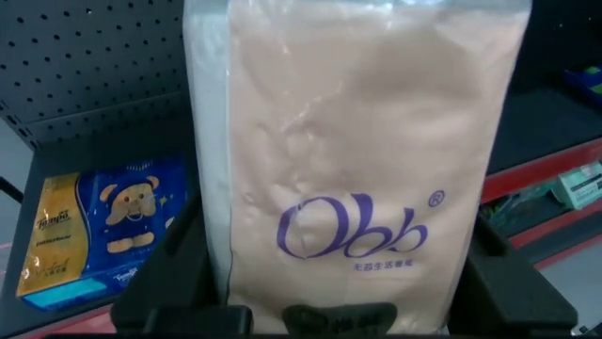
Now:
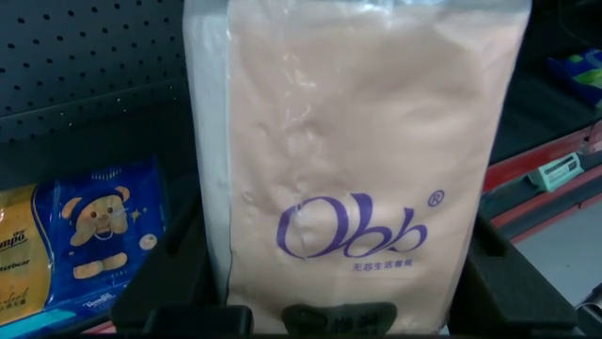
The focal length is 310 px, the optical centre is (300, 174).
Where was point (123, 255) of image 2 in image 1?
[151, 234]
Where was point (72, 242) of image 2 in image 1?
[108, 221]
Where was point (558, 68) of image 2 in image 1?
[575, 80]
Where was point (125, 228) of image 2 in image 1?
[153, 211]
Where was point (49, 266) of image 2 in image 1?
[87, 240]
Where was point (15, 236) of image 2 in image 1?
[60, 215]
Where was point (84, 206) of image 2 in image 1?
[119, 192]
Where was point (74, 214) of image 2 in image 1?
[110, 198]
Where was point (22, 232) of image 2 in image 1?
[66, 211]
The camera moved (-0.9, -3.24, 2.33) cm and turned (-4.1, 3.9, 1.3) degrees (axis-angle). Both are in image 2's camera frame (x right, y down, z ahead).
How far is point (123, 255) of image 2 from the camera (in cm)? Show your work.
Match in image 1: (151, 234)
Lens distortion: small
With the camera's turn undone = (151, 234) rotated by (4.1, -3.9, -1.3) degrees = (127, 217)
Disparity in y = 217 − 255 = -38 px
Pixels from centre = 217 − 174 = 43 px
Depth = (focal length × move down − pixels from centre × move ahead) ÷ disparity = (310 × (-3.24) − 43 × 2.33) ÷ (-38) = (-1004.4 − 100.19) ÷ (-38) = -1104.59 ÷ (-38) = 29.1 cm
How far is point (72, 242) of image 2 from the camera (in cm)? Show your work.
Match in image 1: (108, 221)
Lens distortion: small
With the camera's turn undone = (108, 221) rotated by (4.1, -3.9, -1.3) degrees = (80, 205)
Disparity in y = 205 − 242 = -37 px
Pixels from centre = 205 − 174 = 31 px
Depth = (focal length × move down − pixels from centre × move ahead) ÷ disparity = (310 × (-3.24) − 31 × 2.33) ÷ (-37) = (-1004.4 − 72.23) ÷ (-37) = -1076.63 ÷ (-37) = 29.1 cm
